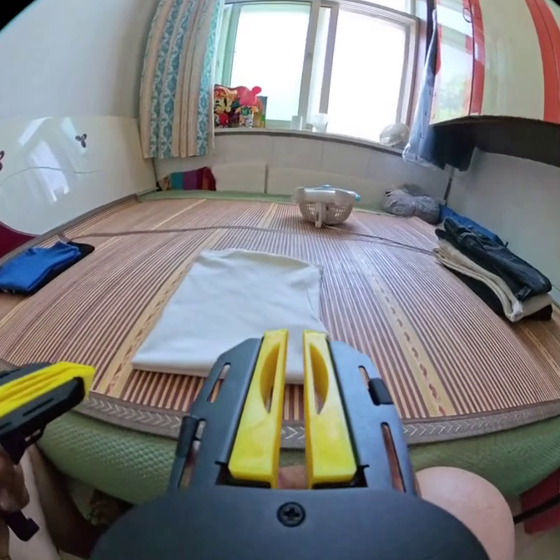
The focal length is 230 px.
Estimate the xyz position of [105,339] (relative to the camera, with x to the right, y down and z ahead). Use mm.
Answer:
(-279, 78, 304)

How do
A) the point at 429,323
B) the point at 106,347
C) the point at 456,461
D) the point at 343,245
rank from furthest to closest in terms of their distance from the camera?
the point at 343,245
the point at 429,323
the point at 106,347
the point at 456,461

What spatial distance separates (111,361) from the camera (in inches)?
10.53

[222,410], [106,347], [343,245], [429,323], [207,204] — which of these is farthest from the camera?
[207,204]

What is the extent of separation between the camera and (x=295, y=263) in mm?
497

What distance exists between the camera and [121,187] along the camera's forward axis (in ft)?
4.33

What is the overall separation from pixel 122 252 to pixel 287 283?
1.759ft

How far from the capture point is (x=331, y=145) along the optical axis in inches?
64.20

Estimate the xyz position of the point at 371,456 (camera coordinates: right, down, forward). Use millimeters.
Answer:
(27, 49, 50)

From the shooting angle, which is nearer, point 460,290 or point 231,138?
point 460,290

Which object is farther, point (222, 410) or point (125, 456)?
point (125, 456)

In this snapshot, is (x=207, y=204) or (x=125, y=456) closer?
(x=125, y=456)

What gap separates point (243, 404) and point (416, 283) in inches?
22.50

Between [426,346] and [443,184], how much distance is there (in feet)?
6.52

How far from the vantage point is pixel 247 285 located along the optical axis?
1.403ft

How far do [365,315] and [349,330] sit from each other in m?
0.06

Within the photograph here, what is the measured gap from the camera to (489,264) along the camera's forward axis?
485 mm

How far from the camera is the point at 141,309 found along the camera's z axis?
1.223 ft

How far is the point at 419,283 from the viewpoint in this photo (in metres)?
0.53

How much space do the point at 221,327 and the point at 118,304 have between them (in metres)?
0.23

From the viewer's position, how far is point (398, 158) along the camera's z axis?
5.345 ft

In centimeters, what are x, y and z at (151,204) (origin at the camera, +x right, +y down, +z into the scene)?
(-79.0, -50.5, 133.4)

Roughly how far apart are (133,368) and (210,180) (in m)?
1.76
